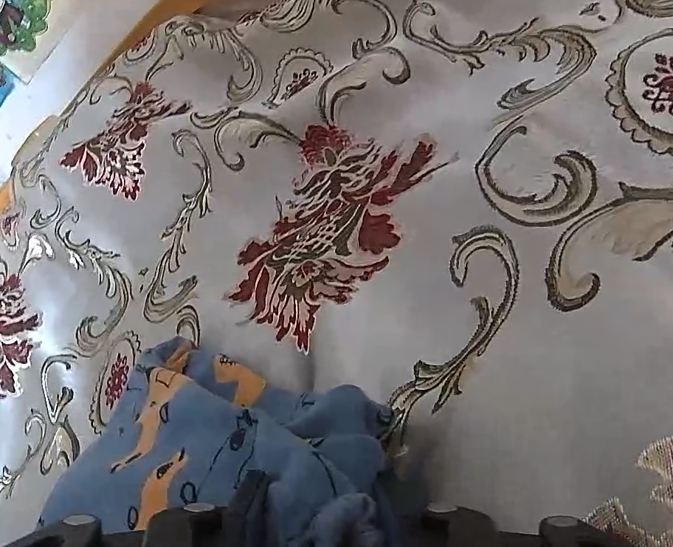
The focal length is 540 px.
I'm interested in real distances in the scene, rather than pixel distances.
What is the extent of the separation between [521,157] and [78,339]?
1.307 ft

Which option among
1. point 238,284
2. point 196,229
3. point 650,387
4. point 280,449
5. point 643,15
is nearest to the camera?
point 650,387

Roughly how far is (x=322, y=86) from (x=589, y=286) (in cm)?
26.9

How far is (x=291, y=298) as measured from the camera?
0.28 metres

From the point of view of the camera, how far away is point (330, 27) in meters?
0.40

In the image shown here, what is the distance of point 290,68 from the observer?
437 millimetres

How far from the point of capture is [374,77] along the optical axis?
362 millimetres

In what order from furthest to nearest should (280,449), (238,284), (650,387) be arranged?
(238,284) → (280,449) → (650,387)

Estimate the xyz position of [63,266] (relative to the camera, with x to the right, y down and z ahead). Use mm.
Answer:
(-274, -14, 510)

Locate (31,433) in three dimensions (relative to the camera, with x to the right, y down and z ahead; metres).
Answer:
(-0.258, 0.128, 0.399)

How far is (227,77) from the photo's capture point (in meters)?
0.49

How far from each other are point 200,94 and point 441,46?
0.890 ft

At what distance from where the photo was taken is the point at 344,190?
354 mm

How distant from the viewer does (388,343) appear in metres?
0.21

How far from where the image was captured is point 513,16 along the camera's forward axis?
0.31m

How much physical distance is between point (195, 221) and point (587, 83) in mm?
325

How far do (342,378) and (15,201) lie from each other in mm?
575

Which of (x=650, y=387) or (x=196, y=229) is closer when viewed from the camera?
(x=650, y=387)

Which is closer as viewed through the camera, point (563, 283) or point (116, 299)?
point (563, 283)

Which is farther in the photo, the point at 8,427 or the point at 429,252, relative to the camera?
the point at 8,427

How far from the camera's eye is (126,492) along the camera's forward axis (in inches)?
7.11

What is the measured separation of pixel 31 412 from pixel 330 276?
31.7 cm

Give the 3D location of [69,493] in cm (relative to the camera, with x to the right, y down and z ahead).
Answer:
(-11.0, 8.7, 19.3)
